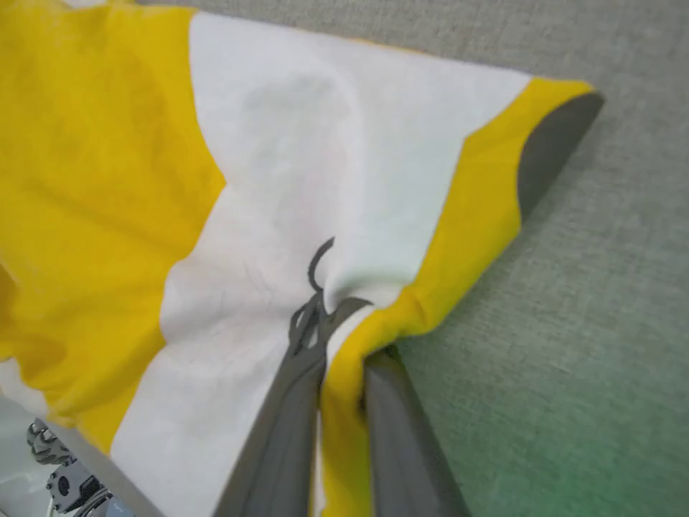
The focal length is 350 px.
Which of pixel (189, 346) and pixel (475, 419) is at the front, depth-wise? Answer in a sentence. Between pixel (475, 419) and pixel (189, 346), the nearer to the camera turns out to be pixel (475, 419).
distance camera pixel (472, 128)
Answer in a sentence. The distance from the camera to pixel (472, 128) is 79 millimetres.
When you look at this photo, can you tell me which of the two, pixel (680, 73) or pixel (12, 153), is positioned farther away from the camera that took it? Answer in a sentence. Comparing pixel (680, 73) with pixel (12, 153), the object at greater depth is pixel (12, 153).
